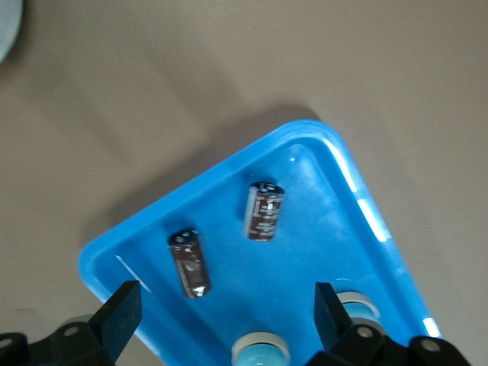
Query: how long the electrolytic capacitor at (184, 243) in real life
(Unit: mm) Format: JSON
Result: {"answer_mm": 65}
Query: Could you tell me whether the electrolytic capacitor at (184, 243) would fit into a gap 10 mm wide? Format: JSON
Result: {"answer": false}
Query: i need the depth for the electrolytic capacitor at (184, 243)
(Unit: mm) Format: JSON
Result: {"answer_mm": 264}
